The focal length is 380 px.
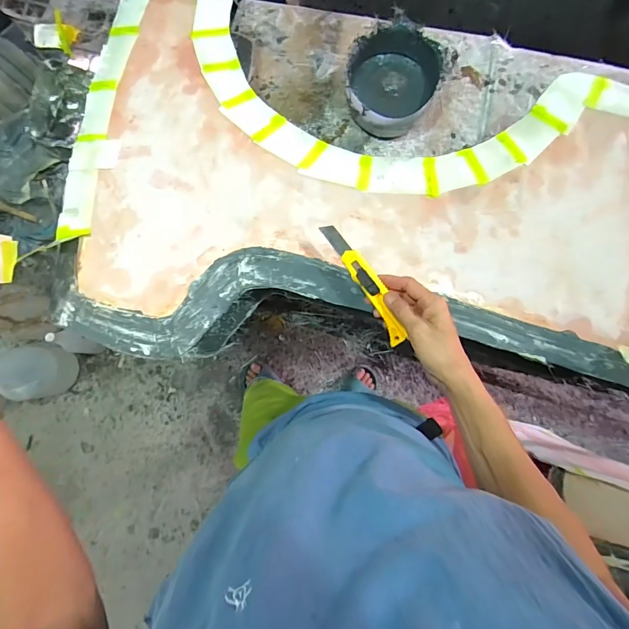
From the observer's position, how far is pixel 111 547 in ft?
4.488

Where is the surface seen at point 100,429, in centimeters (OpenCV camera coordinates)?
(-75.2, 38.9, 140.5)

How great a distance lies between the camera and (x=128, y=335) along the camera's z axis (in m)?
0.535

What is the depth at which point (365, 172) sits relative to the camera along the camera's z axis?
544 millimetres

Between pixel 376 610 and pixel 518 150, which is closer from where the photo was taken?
pixel 376 610

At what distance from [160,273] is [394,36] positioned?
1.905ft

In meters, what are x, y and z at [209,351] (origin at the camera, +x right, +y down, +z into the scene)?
(-0.179, 0.057, 0.665)

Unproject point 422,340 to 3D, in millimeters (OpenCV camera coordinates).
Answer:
(117, 25, 418)

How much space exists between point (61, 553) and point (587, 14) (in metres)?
1.567

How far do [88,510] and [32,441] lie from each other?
1.046 feet

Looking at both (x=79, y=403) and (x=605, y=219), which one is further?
(x=79, y=403)

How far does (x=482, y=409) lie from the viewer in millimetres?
412

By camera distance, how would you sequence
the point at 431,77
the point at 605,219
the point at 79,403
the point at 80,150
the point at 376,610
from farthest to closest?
the point at 79,403, the point at 431,77, the point at 80,150, the point at 605,219, the point at 376,610

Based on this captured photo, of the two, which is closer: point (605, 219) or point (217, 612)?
point (217, 612)

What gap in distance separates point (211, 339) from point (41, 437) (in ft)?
3.812

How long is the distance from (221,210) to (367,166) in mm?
226

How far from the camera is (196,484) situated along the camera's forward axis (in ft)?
4.519

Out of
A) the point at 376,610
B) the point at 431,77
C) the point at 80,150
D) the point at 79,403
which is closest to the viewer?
the point at 376,610

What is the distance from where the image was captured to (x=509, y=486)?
16.11 inches

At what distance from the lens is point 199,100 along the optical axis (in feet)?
1.847

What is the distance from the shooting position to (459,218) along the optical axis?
1.724ft

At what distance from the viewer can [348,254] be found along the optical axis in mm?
461

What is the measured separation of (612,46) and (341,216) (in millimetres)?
1127
